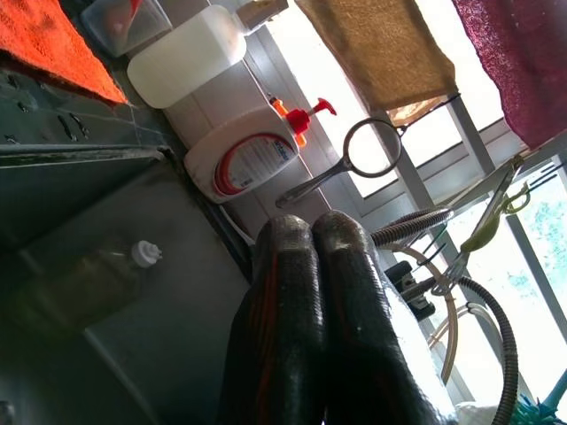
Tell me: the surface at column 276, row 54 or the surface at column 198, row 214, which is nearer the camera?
The surface at column 198, row 214
